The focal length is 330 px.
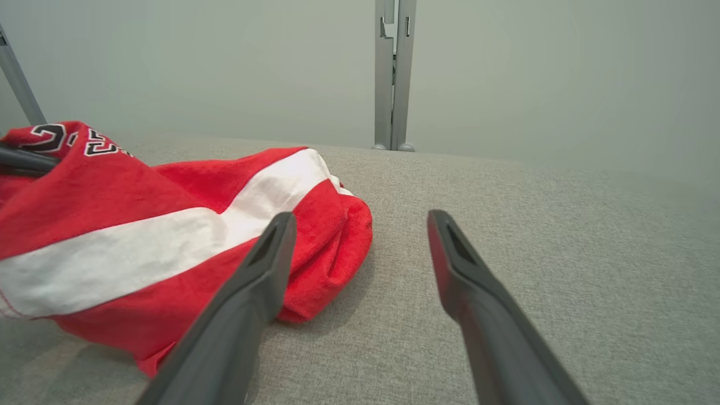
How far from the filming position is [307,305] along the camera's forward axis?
0.637 ft

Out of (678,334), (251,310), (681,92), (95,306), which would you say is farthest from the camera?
(681,92)

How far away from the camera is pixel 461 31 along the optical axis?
22.79 inches

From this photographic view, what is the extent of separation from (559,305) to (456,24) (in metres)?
0.517

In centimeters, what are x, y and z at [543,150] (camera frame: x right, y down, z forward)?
(36.4, -10.3, 66.7)

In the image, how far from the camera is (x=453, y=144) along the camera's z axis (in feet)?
2.301

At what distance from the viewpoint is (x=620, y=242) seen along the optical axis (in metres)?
0.272

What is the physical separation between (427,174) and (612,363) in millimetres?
219

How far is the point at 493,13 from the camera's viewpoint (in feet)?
1.817

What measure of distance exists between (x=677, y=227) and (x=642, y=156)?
442 millimetres

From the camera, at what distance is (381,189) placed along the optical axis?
32.9cm

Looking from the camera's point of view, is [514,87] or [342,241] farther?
[514,87]

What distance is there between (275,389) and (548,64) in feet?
2.115

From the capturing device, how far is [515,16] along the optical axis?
0.549m

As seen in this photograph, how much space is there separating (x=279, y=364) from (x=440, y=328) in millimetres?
96

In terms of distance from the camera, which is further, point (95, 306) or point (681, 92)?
point (681, 92)

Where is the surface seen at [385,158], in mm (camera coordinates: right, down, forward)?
(30, -52, 394)

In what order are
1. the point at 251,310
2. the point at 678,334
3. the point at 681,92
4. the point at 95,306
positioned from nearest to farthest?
1. the point at 251,310
2. the point at 95,306
3. the point at 678,334
4. the point at 681,92

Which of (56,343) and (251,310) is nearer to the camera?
(251,310)

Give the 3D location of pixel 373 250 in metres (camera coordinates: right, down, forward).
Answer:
(0.010, 0.037, 0.256)

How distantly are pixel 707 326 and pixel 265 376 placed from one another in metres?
0.273

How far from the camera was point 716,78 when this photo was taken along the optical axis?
20.79 inches

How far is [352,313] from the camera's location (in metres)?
0.213
